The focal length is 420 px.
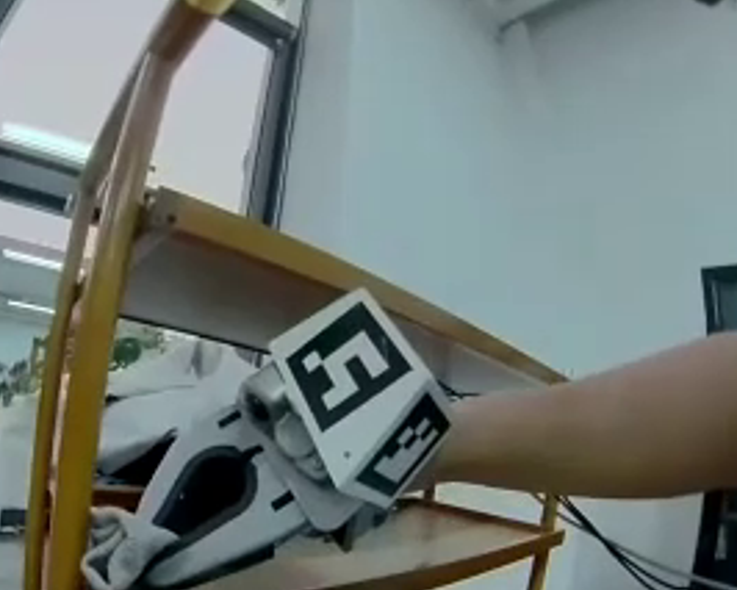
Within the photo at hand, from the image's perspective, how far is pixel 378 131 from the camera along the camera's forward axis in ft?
3.781

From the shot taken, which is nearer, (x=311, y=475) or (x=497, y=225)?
(x=311, y=475)

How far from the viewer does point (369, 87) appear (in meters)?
1.181

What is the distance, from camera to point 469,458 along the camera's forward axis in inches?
10.11

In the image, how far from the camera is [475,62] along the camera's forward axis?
180.1 centimetres

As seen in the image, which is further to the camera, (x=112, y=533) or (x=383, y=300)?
(x=383, y=300)

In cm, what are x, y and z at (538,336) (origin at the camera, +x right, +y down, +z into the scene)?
(62.1, 13.2, 155.6)

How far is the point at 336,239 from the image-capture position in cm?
97.5

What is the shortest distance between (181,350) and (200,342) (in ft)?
0.149

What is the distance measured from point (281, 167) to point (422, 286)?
51.3cm

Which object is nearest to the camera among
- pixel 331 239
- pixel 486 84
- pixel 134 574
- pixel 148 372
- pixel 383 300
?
pixel 134 574

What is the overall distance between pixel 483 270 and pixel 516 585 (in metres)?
1.083

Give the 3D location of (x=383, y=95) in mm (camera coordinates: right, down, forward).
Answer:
(59, -565, 1217)

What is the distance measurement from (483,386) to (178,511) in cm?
53.5

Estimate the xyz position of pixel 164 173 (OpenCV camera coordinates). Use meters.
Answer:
(-0.502, -0.338, 1.015)

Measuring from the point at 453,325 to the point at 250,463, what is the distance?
0.696ft

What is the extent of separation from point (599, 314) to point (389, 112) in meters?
0.974

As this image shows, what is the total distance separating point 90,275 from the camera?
0.184 m

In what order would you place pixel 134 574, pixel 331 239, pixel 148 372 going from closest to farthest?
pixel 134 574 → pixel 148 372 → pixel 331 239

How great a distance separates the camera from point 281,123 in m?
1.261

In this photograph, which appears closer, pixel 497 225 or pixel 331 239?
pixel 331 239

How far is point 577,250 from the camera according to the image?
5.349 feet

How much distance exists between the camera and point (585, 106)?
1.803m
